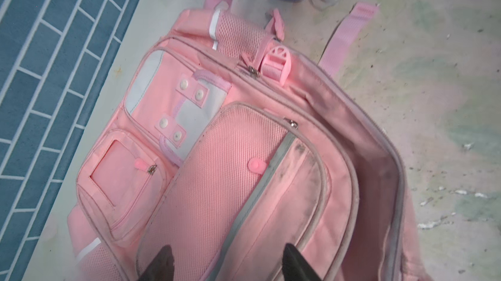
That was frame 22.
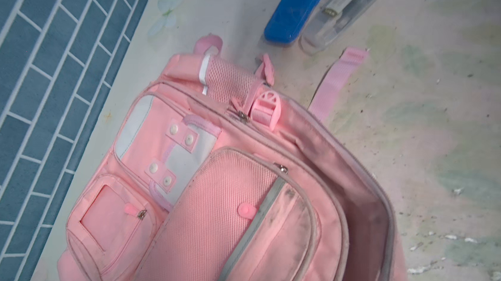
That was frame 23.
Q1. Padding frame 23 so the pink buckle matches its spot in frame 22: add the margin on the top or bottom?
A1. Bottom

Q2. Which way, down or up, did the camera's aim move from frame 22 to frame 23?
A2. Up

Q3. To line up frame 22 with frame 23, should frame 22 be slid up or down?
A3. Down

